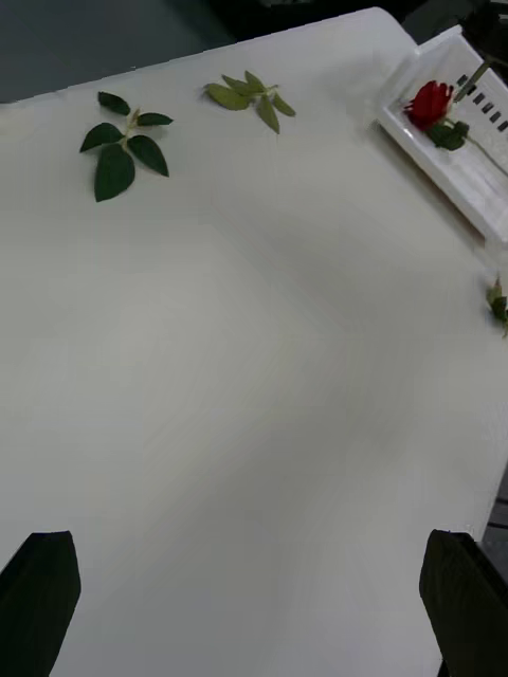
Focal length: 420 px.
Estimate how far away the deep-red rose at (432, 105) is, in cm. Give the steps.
Actual span ≈ 6.3 cm
Endpoints: (417, 94), (444, 114)
Apparent span = √((444 − 417)² + (114 − 94)²) = 34 px
Distance = focal length × actual span / apparent span = 420 × 6.3 / 34 = 77.8 cm
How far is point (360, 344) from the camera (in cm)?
52.6
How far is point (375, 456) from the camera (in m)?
0.471
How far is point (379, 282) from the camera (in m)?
0.587
